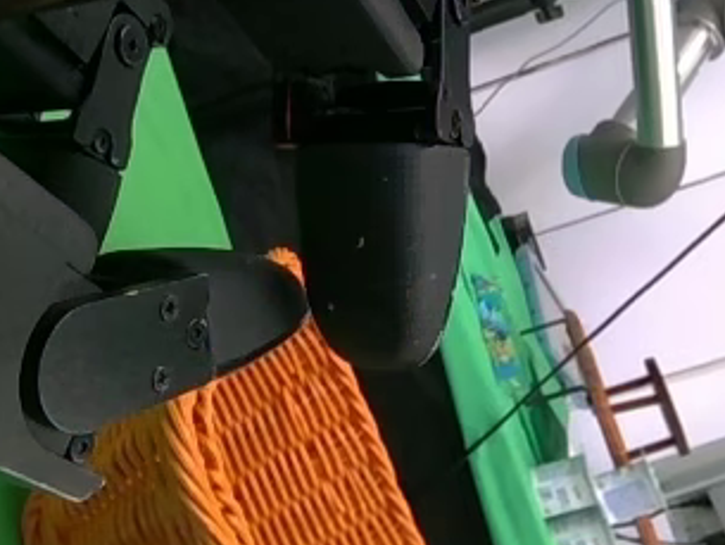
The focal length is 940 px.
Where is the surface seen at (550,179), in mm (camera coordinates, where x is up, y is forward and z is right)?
(211, 2089, 422)

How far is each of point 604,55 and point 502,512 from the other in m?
1.280

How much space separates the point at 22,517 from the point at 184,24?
0.641m

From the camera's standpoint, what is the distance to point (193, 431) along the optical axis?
281mm

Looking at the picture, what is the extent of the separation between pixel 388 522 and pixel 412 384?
0.464 metres

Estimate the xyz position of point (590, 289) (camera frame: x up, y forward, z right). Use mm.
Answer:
(-35, 2192, 530)

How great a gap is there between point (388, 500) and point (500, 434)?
0.500 m

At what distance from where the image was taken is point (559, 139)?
2040 mm

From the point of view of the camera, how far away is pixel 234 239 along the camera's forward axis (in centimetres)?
92.0

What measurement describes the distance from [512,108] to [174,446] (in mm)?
1828

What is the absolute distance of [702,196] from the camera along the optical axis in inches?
81.57

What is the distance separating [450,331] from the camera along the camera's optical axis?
920mm

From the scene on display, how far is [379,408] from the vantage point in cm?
94.4

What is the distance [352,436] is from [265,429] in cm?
4.3

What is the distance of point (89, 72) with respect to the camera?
5.23 inches

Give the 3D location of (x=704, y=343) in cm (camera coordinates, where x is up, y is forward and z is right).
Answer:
(-15.6, 211.5, 76.4)

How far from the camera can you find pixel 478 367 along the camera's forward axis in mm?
934

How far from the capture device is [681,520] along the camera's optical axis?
1562 mm
